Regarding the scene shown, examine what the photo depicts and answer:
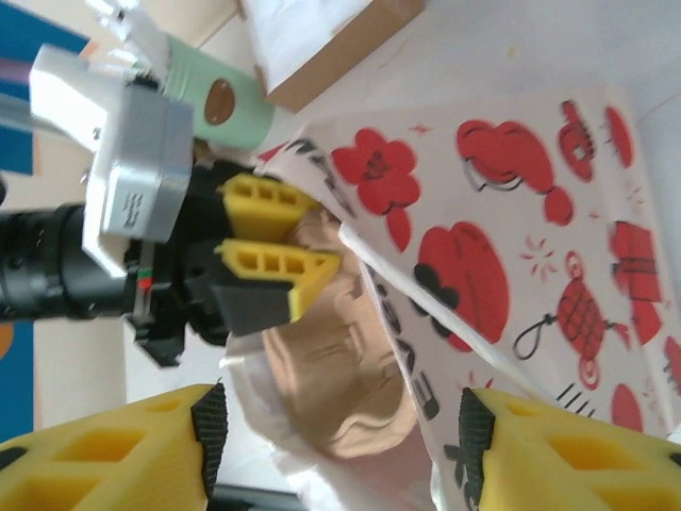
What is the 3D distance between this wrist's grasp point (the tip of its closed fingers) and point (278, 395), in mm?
171

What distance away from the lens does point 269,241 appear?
0.240 metres

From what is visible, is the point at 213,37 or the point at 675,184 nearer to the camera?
the point at 675,184

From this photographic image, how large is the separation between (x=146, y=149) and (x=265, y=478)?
20.65 inches

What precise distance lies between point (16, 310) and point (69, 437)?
168mm

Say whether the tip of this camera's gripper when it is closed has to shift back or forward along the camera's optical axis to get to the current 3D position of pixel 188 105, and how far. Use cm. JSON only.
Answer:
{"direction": "forward", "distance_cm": 5.8}

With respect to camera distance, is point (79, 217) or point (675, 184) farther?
point (675, 184)

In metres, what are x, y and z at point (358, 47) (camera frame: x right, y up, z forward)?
(0.022, 0.237, 0.475)

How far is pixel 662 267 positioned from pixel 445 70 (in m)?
0.268

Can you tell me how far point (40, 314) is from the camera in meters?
0.201

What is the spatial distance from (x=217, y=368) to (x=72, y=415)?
1.261 feet

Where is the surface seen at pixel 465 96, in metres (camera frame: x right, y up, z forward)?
(0.126, 0.158, 0.412)

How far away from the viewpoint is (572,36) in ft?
1.163

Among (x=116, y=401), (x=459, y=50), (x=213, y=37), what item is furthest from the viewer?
(x=116, y=401)

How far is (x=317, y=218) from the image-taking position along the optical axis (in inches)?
8.75

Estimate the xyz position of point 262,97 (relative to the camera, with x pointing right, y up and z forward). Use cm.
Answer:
(-10.4, 21.6, 57.0)

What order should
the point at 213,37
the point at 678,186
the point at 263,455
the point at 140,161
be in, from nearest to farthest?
the point at 140,161 → the point at 678,186 → the point at 263,455 → the point at 213,37

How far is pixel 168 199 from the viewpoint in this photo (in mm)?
144

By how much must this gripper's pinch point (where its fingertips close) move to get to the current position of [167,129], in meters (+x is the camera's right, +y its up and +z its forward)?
(-0.060, 0.077, 0.049)

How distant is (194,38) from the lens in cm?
73.2

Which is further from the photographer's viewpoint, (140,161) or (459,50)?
(459,50)

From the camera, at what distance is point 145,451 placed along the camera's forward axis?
6.3 centimetres

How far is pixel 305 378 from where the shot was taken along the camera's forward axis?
0.244 metres

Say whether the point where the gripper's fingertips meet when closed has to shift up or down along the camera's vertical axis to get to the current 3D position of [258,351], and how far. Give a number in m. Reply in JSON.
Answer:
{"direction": "down", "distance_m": 0.026}

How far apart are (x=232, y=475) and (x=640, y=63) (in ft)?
2.149

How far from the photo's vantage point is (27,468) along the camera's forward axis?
0.058 metres

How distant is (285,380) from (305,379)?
0.045ft
